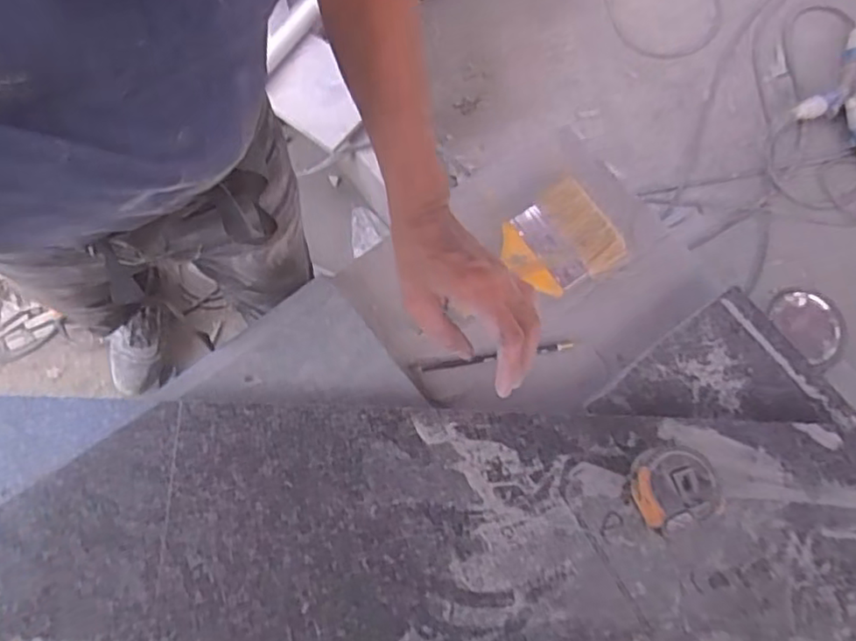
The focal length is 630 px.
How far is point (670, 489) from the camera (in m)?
0.532
